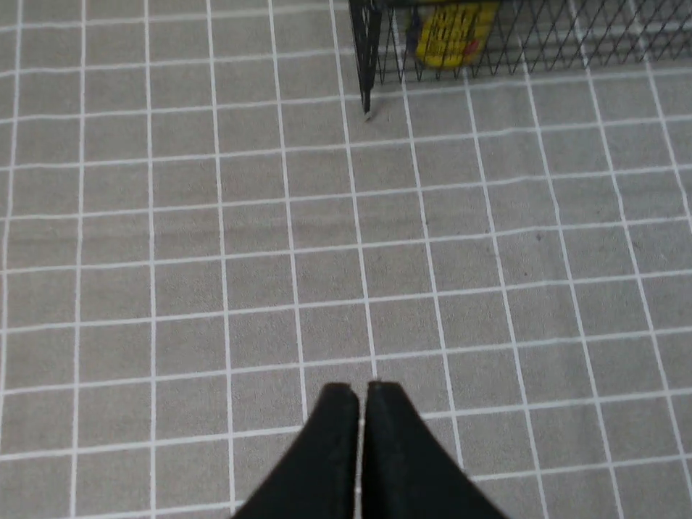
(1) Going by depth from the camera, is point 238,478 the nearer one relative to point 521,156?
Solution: yes
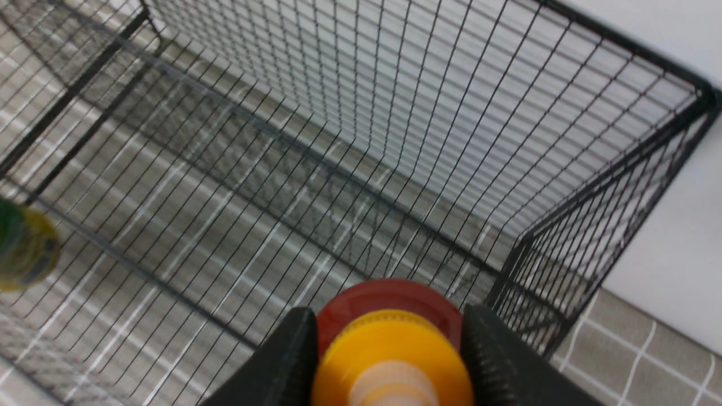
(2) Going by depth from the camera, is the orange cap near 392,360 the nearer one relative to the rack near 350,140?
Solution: yes
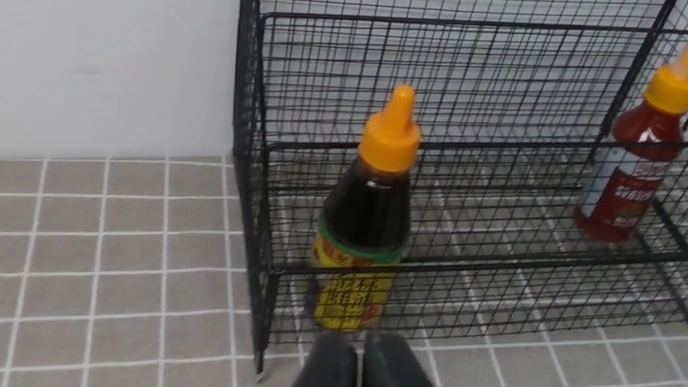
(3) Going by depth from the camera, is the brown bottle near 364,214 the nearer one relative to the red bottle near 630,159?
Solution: yes
